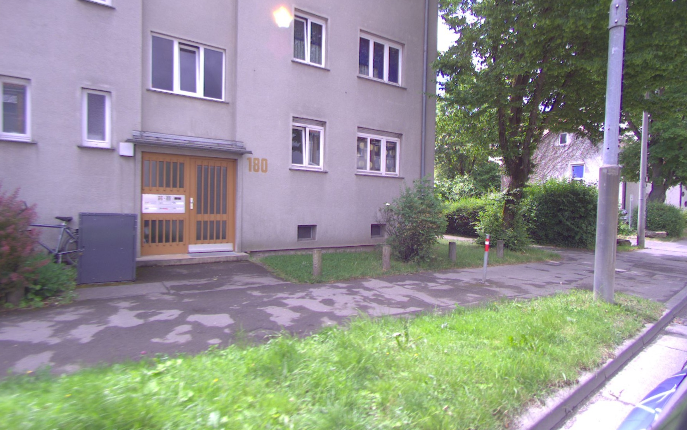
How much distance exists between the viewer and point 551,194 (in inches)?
598

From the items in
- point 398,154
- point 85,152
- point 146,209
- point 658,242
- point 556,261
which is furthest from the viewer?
point 658,242

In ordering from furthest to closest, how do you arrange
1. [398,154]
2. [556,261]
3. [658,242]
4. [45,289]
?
[658,242] > [398,154] > [556,261] > [45,289]

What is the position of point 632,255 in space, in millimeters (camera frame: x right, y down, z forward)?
(9293, 1237, 12522)

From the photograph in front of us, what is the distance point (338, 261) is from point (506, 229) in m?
6.53

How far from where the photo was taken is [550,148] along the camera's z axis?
33825 mm

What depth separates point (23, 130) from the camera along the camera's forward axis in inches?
265

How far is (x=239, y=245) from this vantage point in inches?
345

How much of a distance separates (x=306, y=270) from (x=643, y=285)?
21.1ft

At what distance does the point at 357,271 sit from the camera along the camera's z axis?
285 inches

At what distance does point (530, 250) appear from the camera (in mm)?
11544

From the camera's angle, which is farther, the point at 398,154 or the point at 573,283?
the point at 398,154

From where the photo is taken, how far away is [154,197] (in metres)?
7.93

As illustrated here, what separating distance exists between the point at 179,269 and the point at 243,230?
2.07m

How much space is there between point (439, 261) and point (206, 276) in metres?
5.03

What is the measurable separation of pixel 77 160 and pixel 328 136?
18.2 feet

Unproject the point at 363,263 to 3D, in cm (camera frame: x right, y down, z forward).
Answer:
(41, 96, 797)

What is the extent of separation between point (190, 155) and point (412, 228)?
5013 millimetres

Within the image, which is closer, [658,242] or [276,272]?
[276,272]

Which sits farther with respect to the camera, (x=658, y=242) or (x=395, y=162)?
(x=658, y=242)

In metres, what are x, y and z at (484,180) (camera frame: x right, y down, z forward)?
(14.72, -3.41, 40.33)

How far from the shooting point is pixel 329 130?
10047 millimetres

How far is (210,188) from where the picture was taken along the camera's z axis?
8.54 m
